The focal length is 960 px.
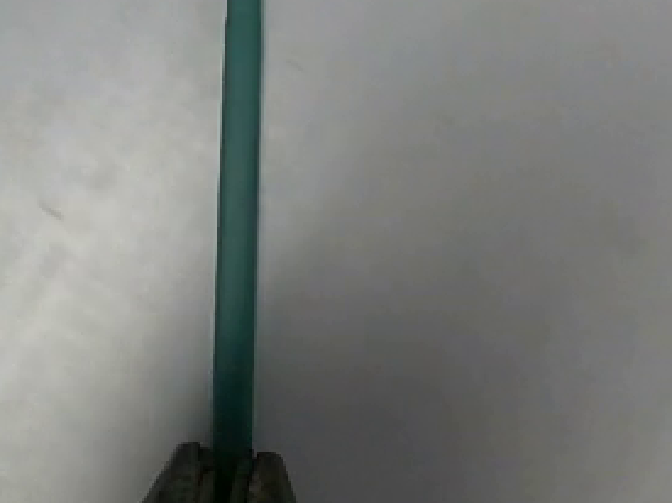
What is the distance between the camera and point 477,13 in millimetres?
156

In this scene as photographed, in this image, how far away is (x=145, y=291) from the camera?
147mm

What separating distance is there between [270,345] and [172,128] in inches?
1.44

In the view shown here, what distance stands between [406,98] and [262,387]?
50 millimetres

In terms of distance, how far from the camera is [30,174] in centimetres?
14.5

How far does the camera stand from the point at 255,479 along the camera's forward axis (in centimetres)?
12.3

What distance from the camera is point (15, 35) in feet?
0.48

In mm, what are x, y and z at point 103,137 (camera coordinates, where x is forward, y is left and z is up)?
(147, 36, 17)

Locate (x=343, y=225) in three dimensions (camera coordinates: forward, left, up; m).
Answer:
(0.152, -0.001, 0.004)

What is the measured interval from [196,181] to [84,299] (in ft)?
0.08

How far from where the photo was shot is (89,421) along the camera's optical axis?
14.5cm

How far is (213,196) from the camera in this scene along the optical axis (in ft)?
0.49

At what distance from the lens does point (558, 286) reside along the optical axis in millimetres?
156

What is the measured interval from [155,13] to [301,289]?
4.8 cm

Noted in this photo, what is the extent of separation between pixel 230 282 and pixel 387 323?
0.083 ft

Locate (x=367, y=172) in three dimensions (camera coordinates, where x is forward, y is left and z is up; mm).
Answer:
(152, -5, 12)

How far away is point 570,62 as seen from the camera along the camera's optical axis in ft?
0.52

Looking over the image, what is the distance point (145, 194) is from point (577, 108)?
0.227 feet
